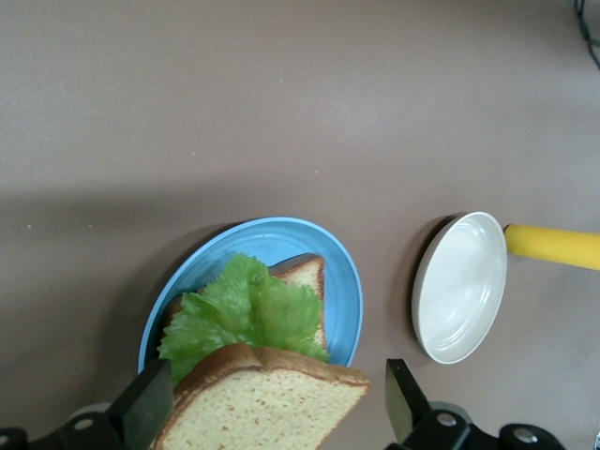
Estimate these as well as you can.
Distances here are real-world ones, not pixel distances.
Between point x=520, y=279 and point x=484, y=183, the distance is 22.5 cm.
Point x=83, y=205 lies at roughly 22.4 cm from the camera.
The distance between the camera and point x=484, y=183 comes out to 50.0 cm.
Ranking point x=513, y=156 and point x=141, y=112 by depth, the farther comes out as point x=513, y=156.
